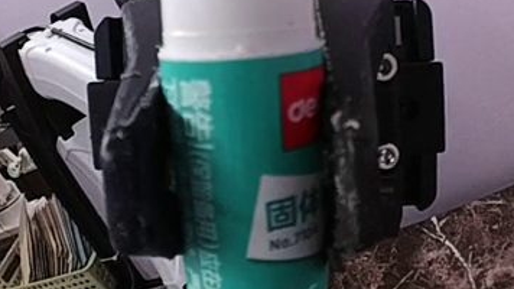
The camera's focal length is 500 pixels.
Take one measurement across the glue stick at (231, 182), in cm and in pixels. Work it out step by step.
True size ≈ 2.0 cm
Endpoints: (176, 187), (320, 176)
Apparent size = √((320 − 176)² + (187 − 176)²) = 144 px
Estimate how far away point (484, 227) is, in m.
0.55
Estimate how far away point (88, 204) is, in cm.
71.5
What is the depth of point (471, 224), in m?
0.56
